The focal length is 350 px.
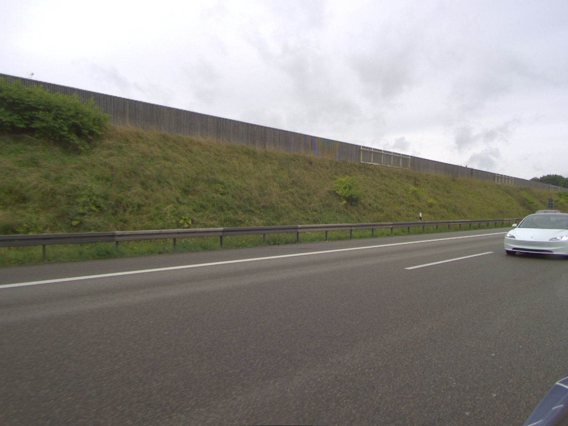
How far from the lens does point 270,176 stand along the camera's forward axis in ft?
82.3

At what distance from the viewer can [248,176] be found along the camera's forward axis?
23768 millimetres

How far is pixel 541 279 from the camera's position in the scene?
757cm

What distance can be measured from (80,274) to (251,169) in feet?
57.9

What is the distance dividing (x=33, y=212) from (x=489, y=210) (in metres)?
46.3

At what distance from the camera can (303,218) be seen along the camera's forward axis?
22234 mm

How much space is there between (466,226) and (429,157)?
2180cm

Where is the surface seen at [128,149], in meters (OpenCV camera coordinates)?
(-8.87, -3.48, 20.05)

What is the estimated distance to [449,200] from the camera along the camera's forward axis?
130 feet

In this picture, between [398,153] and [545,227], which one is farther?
[398,153]

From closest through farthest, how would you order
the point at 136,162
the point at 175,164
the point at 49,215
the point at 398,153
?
the point at 49,215, the point at 136,162, the point at 175,164, the point at 398,153

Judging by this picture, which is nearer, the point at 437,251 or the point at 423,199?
the point at 437,251

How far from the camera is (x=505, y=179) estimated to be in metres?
69.2

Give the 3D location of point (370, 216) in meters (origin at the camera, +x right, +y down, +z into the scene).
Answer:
(6.61, 0.23, 26.90)

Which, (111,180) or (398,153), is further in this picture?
(398,153)

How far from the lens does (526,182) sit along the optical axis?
78942 mm

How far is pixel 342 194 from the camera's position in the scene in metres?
27.2

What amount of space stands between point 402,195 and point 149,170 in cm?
2378

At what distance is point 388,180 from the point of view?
121 ft

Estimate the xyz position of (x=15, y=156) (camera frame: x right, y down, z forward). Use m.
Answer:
(-12.00, -2.44, 15.73)

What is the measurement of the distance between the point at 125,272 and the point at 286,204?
15406mm

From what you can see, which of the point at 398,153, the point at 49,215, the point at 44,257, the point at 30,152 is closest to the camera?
the point at 44,257

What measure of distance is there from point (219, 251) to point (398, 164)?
1440 inches
